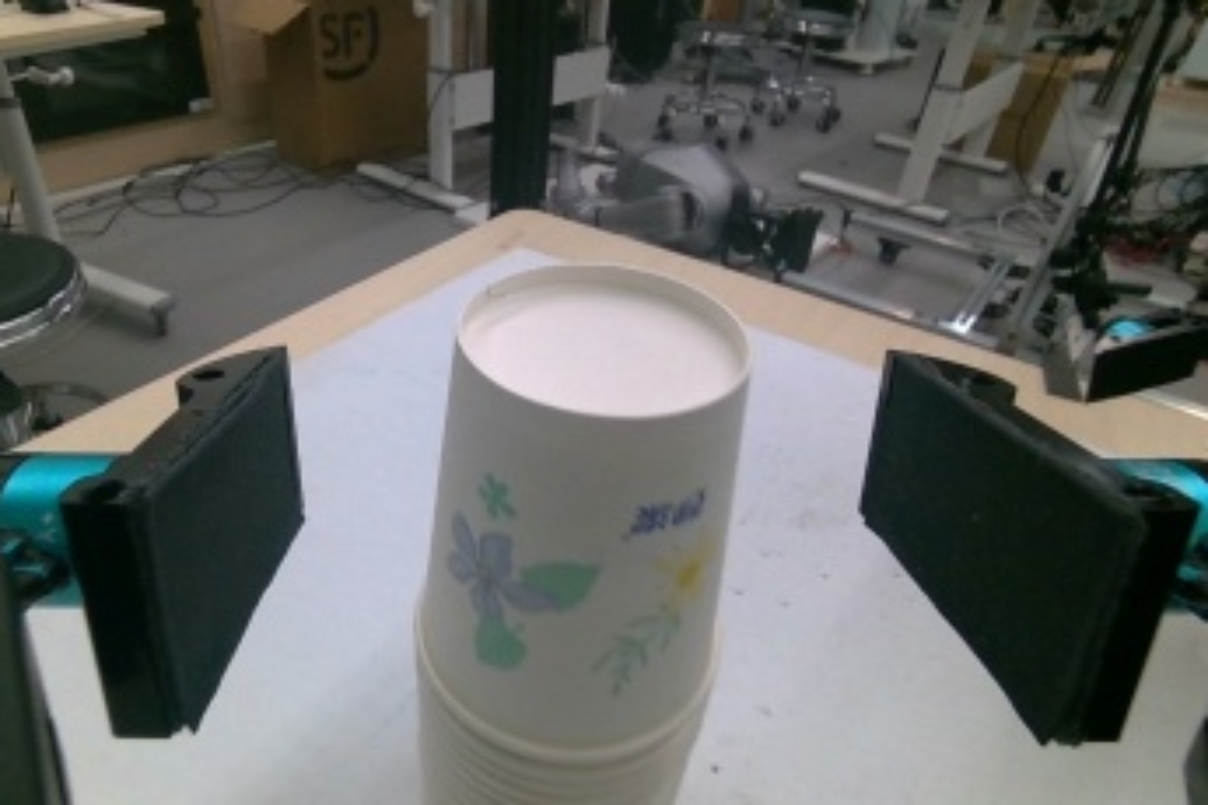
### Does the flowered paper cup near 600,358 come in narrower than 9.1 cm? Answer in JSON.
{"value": true}

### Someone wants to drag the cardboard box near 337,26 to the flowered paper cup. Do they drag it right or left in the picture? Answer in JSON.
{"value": "right"}

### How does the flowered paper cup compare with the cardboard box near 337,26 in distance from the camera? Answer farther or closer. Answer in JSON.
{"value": "closer"}

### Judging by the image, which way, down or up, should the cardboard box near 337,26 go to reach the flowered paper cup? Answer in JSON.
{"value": "down"}

